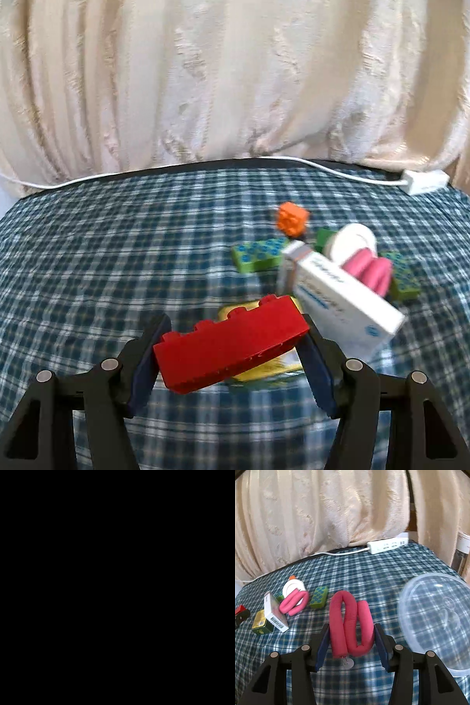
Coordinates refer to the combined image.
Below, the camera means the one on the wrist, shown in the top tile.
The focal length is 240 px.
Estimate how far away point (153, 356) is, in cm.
8.6
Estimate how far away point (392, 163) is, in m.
0.387
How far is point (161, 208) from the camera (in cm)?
35.2
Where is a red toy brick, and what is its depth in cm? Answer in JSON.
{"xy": [230, 350], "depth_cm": 8.6}
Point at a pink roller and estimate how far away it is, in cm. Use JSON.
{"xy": [366, 270], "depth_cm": 19.9}
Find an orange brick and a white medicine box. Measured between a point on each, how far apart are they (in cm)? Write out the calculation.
Orange brick: at (292, 218), depth ≈ 27.3 cm
White medicine box: at (343, 298), depth ≈ 14.6 cm
Offset in the image plane ≈ 7.2 cm
Depth offset = 27.3 − 14.6 = 12.7 cm
Total distance = √(offset in the image plane² + depth offset²) = √(7.2² + 12.7²) = 14.6 cm
